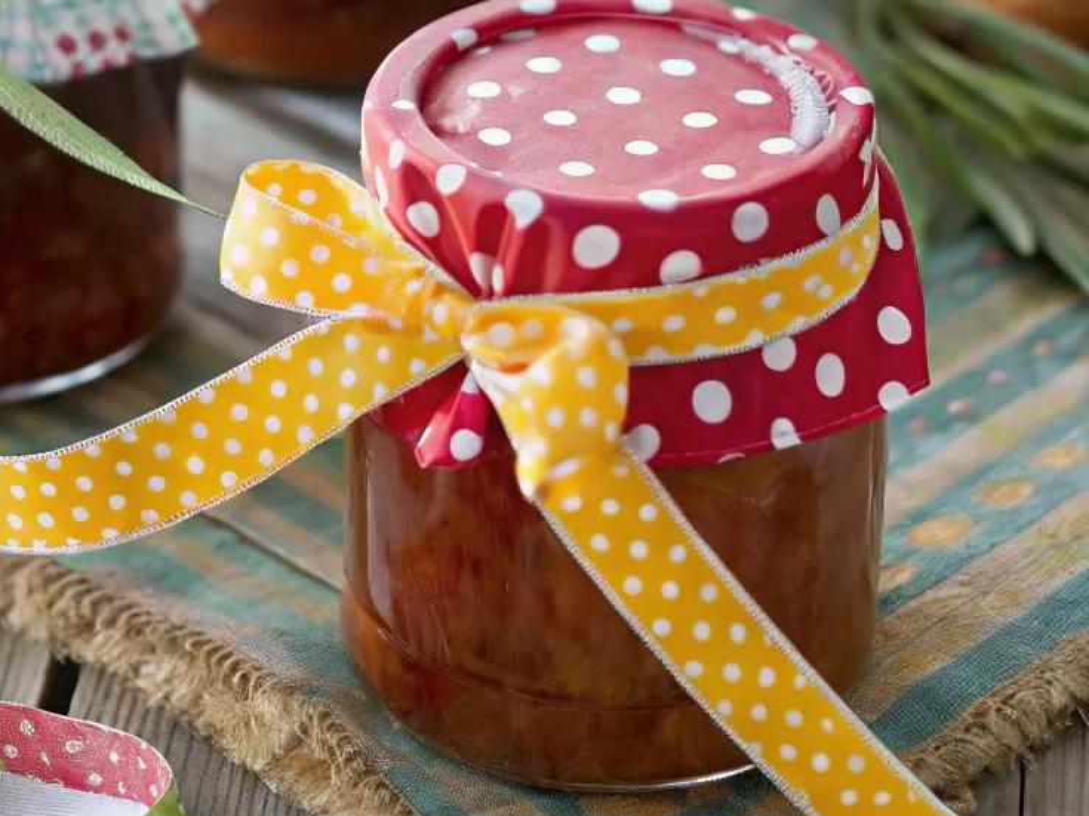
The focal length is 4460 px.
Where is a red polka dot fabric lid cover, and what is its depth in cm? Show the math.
Pixel: (646, 205)
Edges: (383, 68), (923, 350)
Size in the image = √((923 − 383)² + (350 − 68)²) = 609 px
Actual size ≈ 8.4 cm
Distance from the camera = focal length × actual size / size in the image = 4460 × 8.4 / 609 = 61.5 cm
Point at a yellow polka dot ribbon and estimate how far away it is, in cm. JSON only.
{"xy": [540, 425], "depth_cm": 58.2}
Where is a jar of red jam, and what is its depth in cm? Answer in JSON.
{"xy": [719, 430], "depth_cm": 60.1}
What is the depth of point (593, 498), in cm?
59.0
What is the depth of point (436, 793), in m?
0.626
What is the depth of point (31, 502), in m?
0.646
